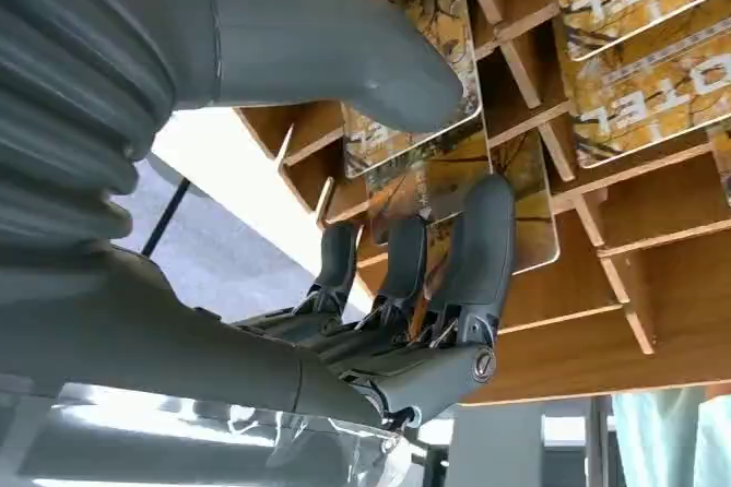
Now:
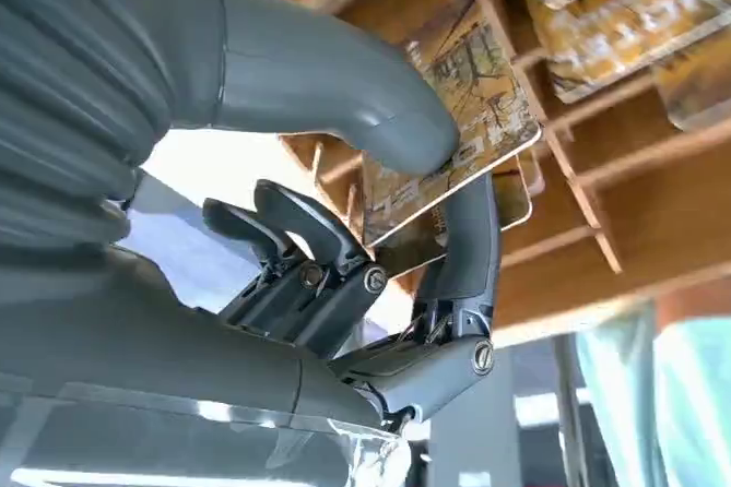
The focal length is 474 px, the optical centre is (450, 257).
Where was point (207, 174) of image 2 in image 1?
[241, 188]
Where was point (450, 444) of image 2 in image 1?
[470, 465]
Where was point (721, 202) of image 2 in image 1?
out of view
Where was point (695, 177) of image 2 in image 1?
out of view
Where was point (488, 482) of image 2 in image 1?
out of view
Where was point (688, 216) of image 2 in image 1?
out of view
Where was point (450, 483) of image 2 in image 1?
out of view
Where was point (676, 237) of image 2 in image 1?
out of view
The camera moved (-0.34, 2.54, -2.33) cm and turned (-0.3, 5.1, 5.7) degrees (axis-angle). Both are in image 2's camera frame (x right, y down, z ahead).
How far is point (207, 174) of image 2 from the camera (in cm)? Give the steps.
In image 1: (241, 188)
Lens distortion: small
Without the rotation = (241, 188) rotated by (0.3, -5.1, -5.7) degrees = (182, 207)
Parallax in y = 207 - 174 = 33 px
Pixels from centre = 207 - 257 = -50 px
Depth = (focal length * move down - pixels from centre * move ahead) / parallax = (474 * 2.54 - (-50) * (-2.33)) / 33 = (1203.96 - 116.5) / 33 = 1087.46 / 33 = 33.0 cm
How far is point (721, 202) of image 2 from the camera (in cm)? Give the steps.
In image 1: out of view, so can't triangulate
Depth by eye: about 20.7 cm
